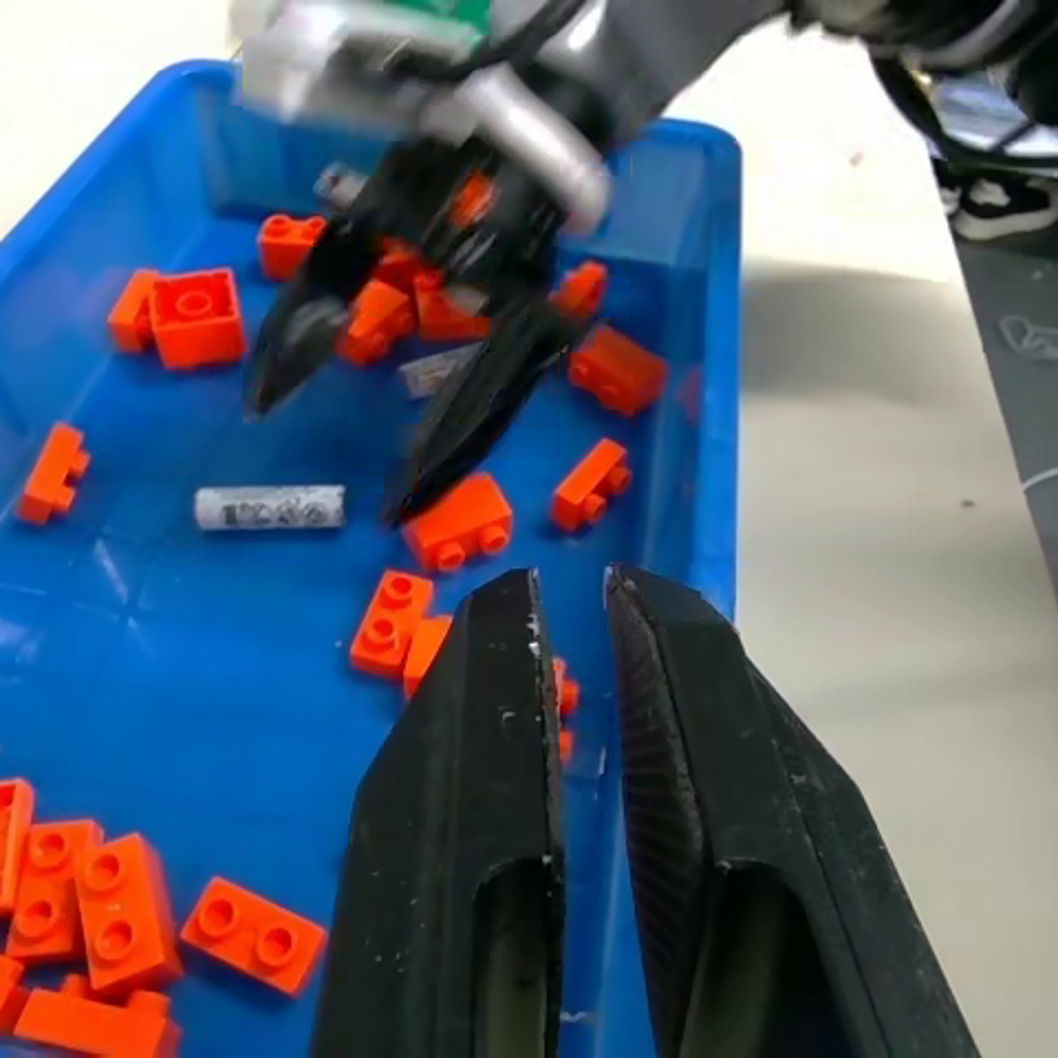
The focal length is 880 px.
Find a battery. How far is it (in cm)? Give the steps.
Pixel: (272, 508)
Edge pixels: (194, 509), (342, 507)
Size in the image = √((342 - 194)² + (509 - 507)²) = 148 px
True size ≈ 4.5 cm
Depth = focal length × true size / size in the image = 880 × 4.5 / 148 = 26.8 cm
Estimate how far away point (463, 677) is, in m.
0.072
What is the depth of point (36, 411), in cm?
28.4
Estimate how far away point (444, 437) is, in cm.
24.8
